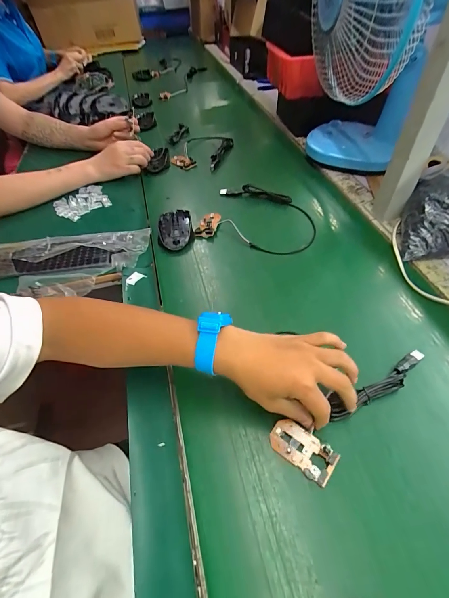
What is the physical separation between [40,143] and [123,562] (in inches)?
36.52

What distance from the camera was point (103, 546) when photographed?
361mm

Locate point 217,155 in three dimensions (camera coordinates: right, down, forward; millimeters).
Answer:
(-18, -355, 763)

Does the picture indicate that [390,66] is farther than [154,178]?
No

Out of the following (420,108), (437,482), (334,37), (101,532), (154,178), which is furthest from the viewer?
(154,178)

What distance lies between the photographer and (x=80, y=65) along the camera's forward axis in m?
1.18

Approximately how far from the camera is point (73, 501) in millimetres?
376

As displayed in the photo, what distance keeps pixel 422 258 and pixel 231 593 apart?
0.50m

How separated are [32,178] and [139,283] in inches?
15.61

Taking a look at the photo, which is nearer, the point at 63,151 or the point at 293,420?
the point at 293,420

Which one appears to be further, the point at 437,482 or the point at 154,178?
the point at 154,178

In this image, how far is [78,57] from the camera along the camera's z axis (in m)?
1.22

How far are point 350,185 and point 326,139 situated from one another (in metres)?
0.14

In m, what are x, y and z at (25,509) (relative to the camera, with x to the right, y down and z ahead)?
(-0.209, 0.222, 0.325)

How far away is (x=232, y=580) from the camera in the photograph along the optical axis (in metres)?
0.28

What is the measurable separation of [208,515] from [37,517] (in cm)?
18.9

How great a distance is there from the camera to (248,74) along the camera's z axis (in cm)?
122.3

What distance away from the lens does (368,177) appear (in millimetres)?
680

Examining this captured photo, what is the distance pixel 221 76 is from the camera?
125.5cm

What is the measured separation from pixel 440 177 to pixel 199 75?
3.878 feet

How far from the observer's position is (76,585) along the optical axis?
13.16 inches

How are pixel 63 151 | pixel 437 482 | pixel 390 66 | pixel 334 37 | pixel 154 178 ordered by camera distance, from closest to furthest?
1. pixel 437 482
2. pixel 390 66
3. pixel 334 37
4. pixel 154 178
5. pixel 63 151

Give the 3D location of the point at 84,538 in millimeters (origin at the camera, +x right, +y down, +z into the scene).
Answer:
(-164, 281, 361)
